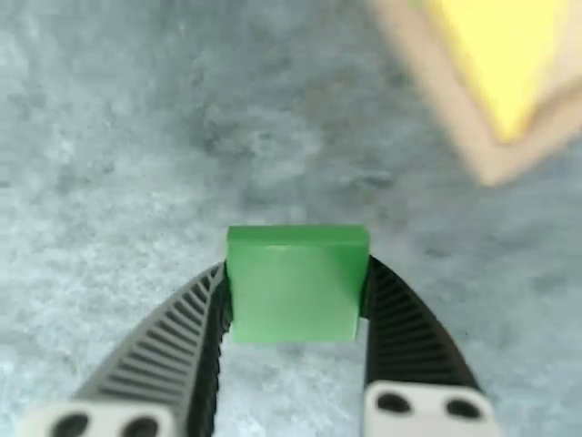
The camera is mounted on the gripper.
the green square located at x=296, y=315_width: 38mm
